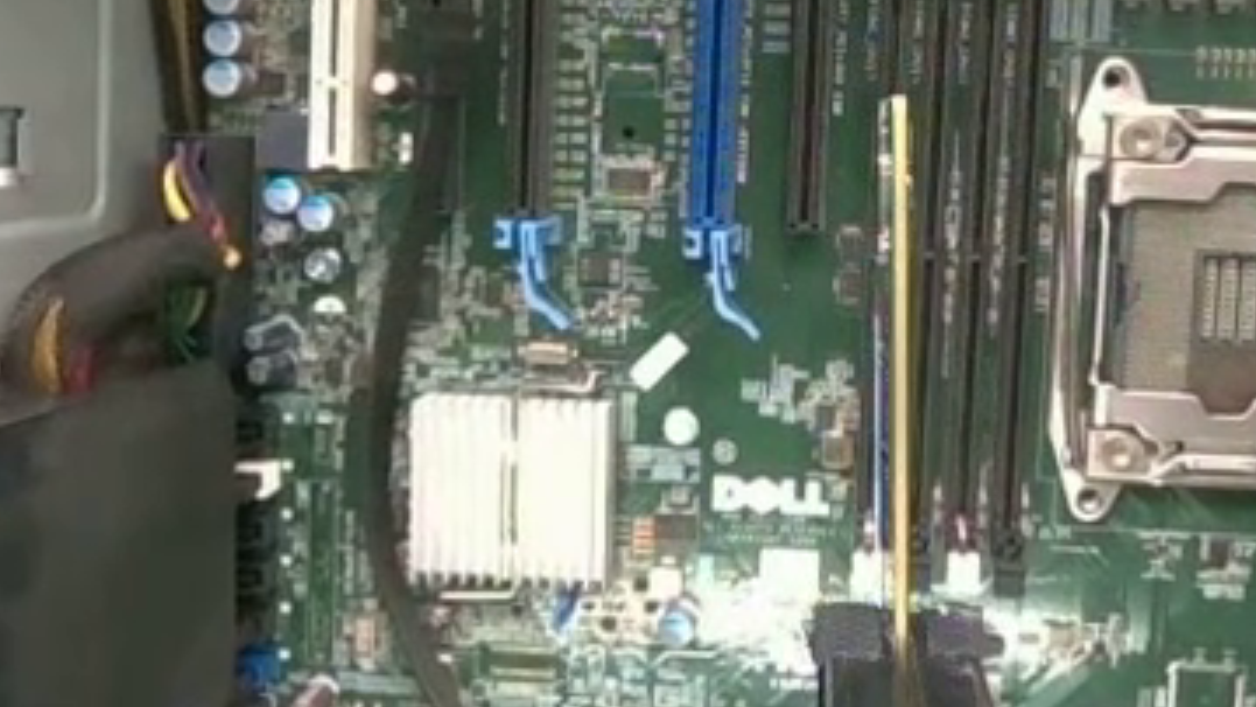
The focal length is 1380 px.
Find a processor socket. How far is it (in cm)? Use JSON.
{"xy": [1226, 330], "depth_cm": 30.5}
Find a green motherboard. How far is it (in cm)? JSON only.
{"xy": [1194, 628], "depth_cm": 31.4}
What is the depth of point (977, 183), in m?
0.305
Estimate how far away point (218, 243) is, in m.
0.262
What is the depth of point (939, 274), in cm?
30.6
